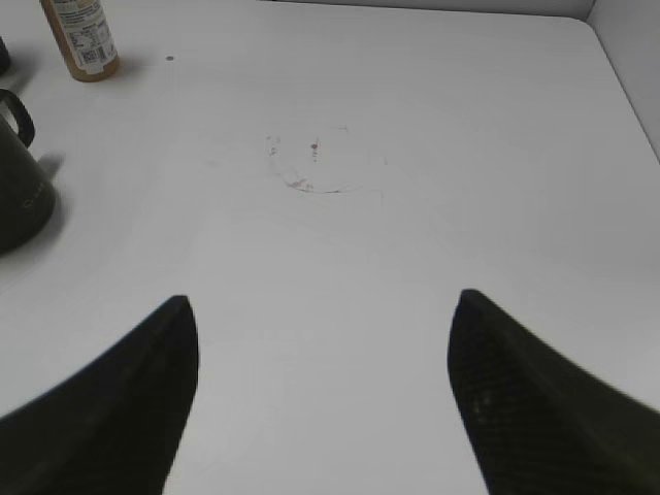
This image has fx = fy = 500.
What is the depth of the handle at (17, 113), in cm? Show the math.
Physical span ≈ 4.5 cm
Endpoints: (5, 89), (31, 140)
Apparent span = sqrt((31 - 5)^2 + (140 - 89)^2) = 57 px
Distance from the camera = focal length * physical span / apparent span = 500 * 4.5 / 57 = 39.5 cm
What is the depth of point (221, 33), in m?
0.586
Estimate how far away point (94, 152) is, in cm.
45.4
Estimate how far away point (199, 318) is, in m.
0.352
